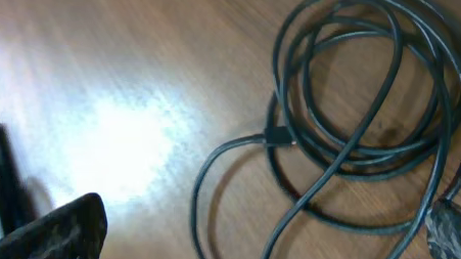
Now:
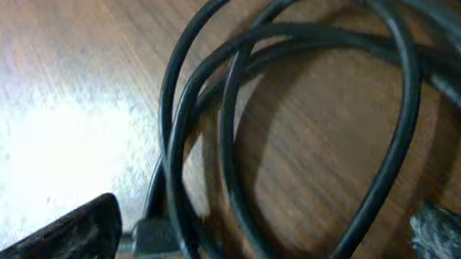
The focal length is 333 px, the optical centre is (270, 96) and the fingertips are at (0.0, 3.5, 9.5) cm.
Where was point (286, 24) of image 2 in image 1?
[338, 16]
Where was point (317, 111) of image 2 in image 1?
[353, 68]
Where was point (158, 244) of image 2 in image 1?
[276, 136]
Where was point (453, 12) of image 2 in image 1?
[420, 12]
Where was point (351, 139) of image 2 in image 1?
[371, 81]
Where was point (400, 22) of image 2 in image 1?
[392, 16]
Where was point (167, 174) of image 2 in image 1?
[279, 102]
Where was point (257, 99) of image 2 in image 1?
[319, 64]
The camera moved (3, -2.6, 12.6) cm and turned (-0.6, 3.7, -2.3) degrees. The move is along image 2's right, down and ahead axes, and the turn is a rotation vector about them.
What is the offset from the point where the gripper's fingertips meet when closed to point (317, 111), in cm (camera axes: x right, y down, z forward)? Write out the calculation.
Same point in image 1: (353, 68)
Lens distortion: small
With the camera's turn undone = (353, 68) rotated by (0.6, -3.7, 2.3) degrees = (332, 68)
Shift in y = 68 - 111 = -43 px
Pixels from centre = 68 - 96 = -28 px
Depth = (focal length · move down - pixels from centre · move ahead) / shift = (333 · (-2.6) - (-28) · 12.6) / (-43) = (-865.8 - (-352.8)) / (-43) = -513 / (-43) = 11.9 cm
Right of the camera = (x - centre x) · depth / focal length = (317 - 270) · 11.9 / 333 = 1.7 cm
Down from the camera = (y - centre y) · depth / focal length = (111 - 96) · 11.9 / 333 = 0.5 cm
From the fingertips = (right, down, depth) - fingertips = (1.7, 0.5, 11.9) - (0.0, 3.5, 9.5) = (1.7, -3.0, 2.4) cm
Between the fingers? no
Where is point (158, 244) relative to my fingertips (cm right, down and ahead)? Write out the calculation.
Same point in image 1: (276, 136)
Lens distortion: small
With the camera's turn undone = (276, 136) rotated by (0.6, -3.7, 2.3) degrees = (253, 132)
Shift in y = 132 - 244 = -112 px
Pixels from centre = 132 - 96 = 36 px
Depth = (focal length · move down - pixels from centre · move ahead) / shift = (333 · (-2.6) - 36 · 12.6) / (-112) = (-865.8 - 453.6) / (-112) = -1319.4 / (-112) = 11.8 cm
Right of the camera = (x - centre x) · depth / focal length = (158 - 270) · 11.8 / 333 = -4.0 cm
Down from the camera = (y - centre y) · depth / focal length = (244 - 96) · 11.8 / 333 = 5.2 cm
From the fingertips = (right, down, depth) - fingertips = (-4.0, 5.2, 11.8) - (0.0, 3.5, 9.5) = (-4.0, 1.7, 2.3) cm
Between the fingers? no
